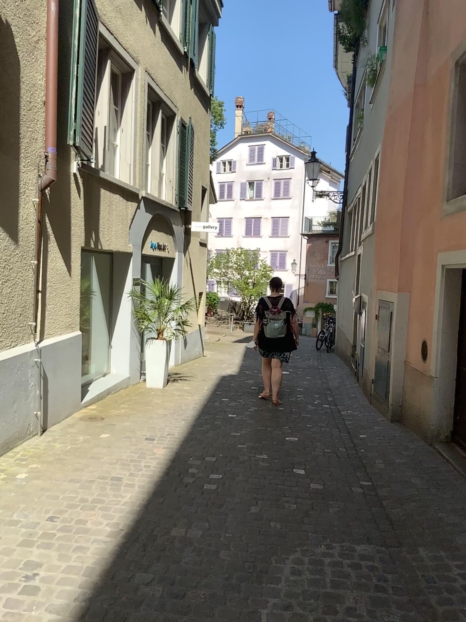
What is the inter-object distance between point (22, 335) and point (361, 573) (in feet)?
10.6

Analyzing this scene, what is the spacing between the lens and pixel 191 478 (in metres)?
3.86

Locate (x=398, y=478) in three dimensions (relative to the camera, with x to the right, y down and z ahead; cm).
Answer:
(129, 133, 407)

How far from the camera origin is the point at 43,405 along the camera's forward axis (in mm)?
4789

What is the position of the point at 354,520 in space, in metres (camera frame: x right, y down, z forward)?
(0.76, 1.34, 3.29)

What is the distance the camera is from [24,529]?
2.87 meters

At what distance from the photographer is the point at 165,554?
270 cm

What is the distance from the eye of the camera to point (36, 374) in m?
4.59

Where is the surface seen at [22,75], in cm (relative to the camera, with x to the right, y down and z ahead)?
(-173, -190, 422)

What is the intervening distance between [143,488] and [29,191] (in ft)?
8.69

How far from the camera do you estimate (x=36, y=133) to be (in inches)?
179

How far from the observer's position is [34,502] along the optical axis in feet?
10.6

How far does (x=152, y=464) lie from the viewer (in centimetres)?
412

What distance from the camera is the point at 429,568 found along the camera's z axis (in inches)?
106

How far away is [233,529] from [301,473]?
120 cm
